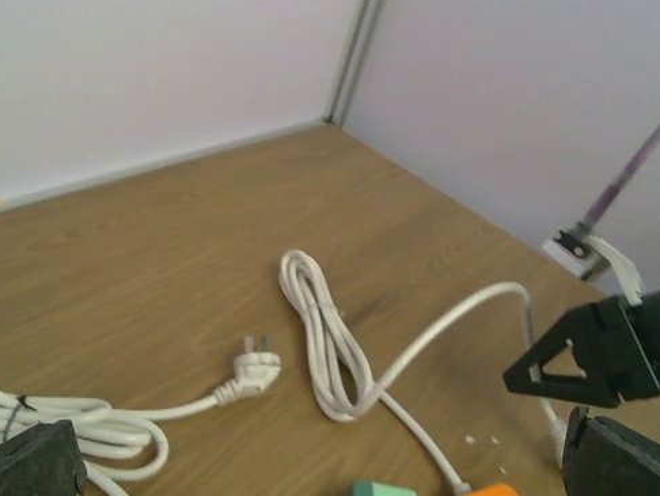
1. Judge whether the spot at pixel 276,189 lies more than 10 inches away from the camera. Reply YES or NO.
YES.
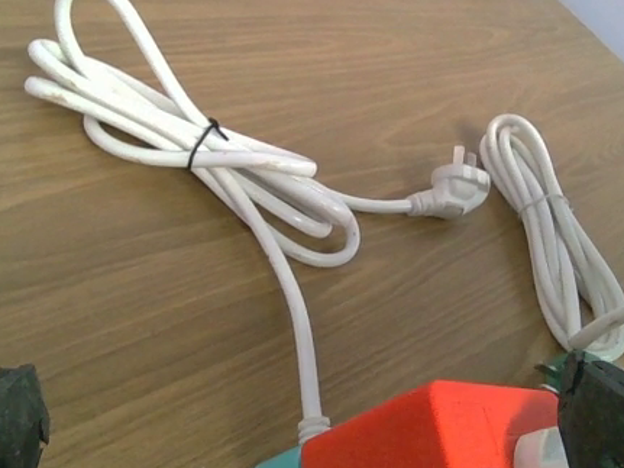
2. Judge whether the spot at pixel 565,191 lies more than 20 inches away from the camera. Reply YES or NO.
NO.
